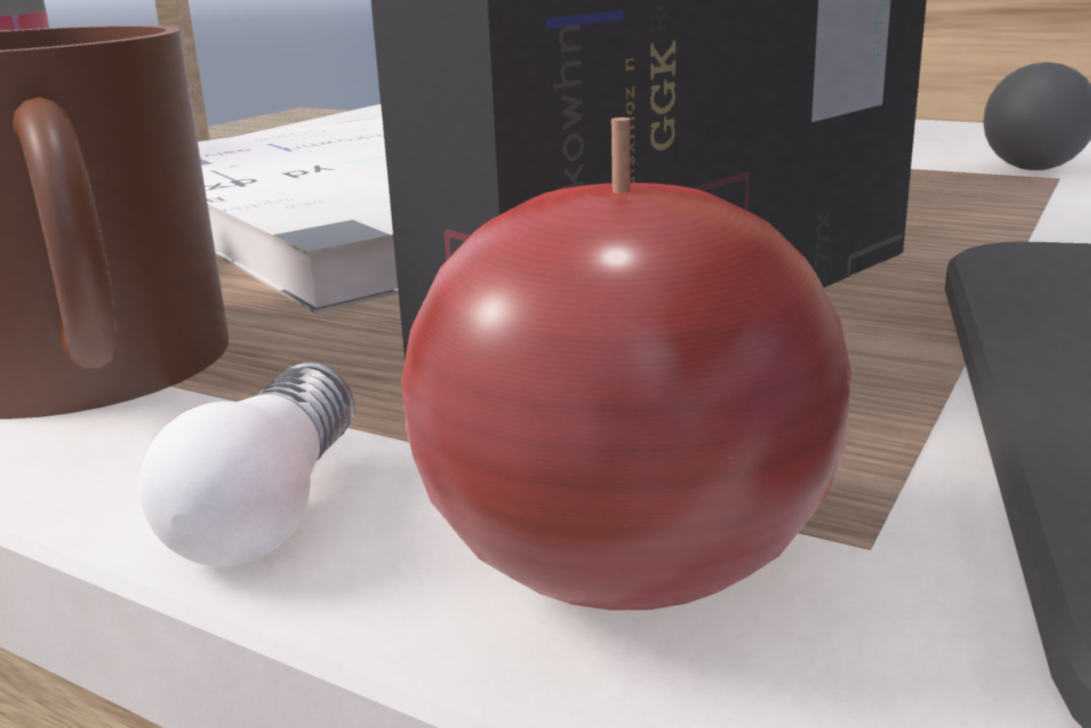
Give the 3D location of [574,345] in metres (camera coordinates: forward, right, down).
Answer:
(0.131, 0.004, -0.002)

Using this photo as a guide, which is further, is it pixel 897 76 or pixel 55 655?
pixel 897 76

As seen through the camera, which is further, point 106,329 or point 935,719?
point 106,329

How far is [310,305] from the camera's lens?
0.302 metres

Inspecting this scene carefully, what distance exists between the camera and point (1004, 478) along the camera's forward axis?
18.4 cm

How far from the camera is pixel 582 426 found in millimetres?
130

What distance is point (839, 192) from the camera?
0.295m

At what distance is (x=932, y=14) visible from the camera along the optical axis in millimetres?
740

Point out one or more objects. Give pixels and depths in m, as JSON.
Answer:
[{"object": "bulb", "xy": [243, 467], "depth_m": 0.165}]

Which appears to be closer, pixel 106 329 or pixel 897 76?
pixel 106 329

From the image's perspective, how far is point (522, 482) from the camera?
5.29 inches

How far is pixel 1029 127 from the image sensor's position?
412 millimetres

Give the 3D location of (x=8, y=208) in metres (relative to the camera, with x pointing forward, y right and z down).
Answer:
(0.221, -0.113, -0.033)

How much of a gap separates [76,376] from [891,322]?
20.0cm

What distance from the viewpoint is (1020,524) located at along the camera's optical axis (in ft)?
0.549

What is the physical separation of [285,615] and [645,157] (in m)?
0.126

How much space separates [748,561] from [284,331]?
0.580ft

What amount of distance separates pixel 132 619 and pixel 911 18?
254 millimetres
